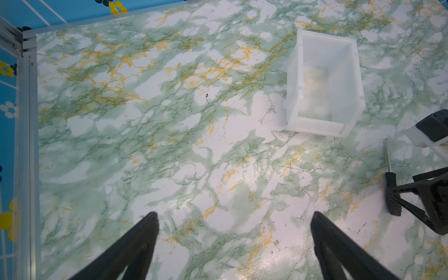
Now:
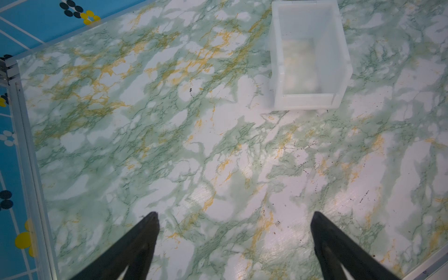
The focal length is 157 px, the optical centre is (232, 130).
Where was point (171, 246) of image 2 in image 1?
[165, 250]
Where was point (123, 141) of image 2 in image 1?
[132, 134]
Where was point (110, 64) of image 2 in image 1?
[131, 55]
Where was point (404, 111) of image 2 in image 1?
[404, 152]
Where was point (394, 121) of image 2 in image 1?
[394, 159]
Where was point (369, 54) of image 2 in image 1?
[376, 92]
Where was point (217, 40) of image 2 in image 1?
[238, 53]
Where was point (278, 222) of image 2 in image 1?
[277, 241]
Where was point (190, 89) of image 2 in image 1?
[207, 95]
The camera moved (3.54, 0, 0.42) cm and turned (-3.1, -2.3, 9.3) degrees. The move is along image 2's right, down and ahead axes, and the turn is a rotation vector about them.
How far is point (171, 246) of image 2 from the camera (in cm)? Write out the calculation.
Match in image 1: (165, 250)
Lens distortion: small, but non-square pixels can throw off triangulation
Estimated depth ~ 26.9 cm
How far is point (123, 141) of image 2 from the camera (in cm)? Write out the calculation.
Match in image 1: (132, 134)
Lens distortion: small
Without the rotation = (132, 134) rotated by (3.1, 2.3, -9.3) degrees = (142, 141)
Parallax in x = 142 - 123 = 19 px
Pixels from centre = 142 - 232 = -90 px
Depth = (focal length * move right - pixels from centre * move ahead) / parallax = (157 * 3.54 - (-90) * 0.42) / 19 = (555.78 - (-37.8)) / 19 = 593.58 / 19 = 31.2 cm
